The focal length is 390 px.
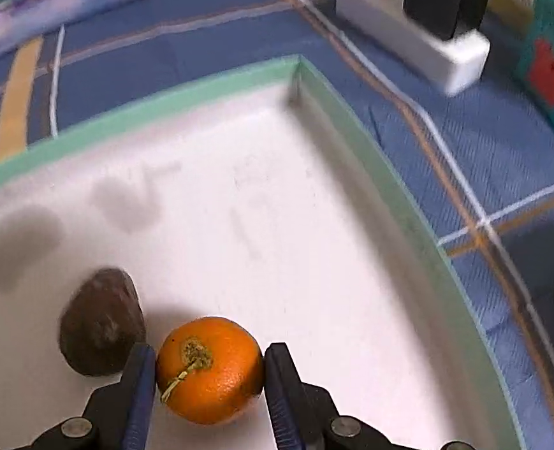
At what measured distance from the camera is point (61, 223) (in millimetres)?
175

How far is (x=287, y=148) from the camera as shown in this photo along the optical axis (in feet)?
0.642

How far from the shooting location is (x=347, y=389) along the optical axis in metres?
0.139

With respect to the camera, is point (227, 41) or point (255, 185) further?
point (227, 41)

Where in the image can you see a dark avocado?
[101,322]

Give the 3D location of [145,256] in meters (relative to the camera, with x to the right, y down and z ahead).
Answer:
(-0.058, 0.014, 0.167)

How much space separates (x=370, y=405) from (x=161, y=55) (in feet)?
0.789

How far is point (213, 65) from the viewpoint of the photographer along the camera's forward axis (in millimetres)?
234

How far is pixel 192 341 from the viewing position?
11.1 centimetres

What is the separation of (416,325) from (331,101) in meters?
0.107

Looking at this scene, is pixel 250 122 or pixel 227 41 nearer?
pixel 250 122

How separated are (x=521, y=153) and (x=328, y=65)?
0.132 m

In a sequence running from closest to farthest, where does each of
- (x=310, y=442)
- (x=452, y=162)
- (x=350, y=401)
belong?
(x=310, y=442), (x=350, y=401), (x=452, y=162)

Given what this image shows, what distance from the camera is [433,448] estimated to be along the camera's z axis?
0.127 meters

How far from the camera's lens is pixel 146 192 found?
18.3 cm

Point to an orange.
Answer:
[208,369]

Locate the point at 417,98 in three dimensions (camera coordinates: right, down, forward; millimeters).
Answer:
(88, -77, 221)

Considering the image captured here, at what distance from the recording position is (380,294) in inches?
6.23

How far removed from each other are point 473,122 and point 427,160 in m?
0.055
